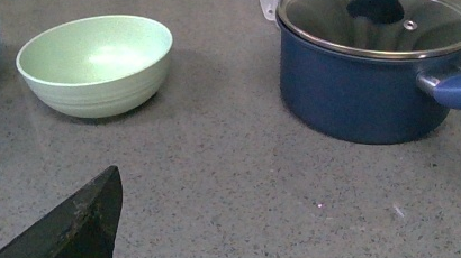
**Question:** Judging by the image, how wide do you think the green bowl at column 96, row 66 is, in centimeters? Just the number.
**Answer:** 12.6

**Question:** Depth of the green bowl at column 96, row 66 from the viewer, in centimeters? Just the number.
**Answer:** 45.5

